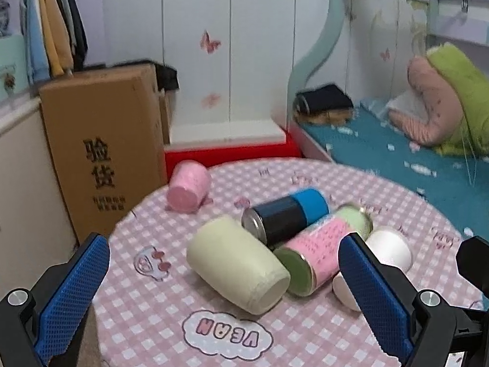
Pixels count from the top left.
From the image, the width of the pink cup at (189,184) is estimated at 6.4 centimetres.
Of the pink cup at (189,184) and the cardboard box at (103,116), the camera is farther from the cardboard box.
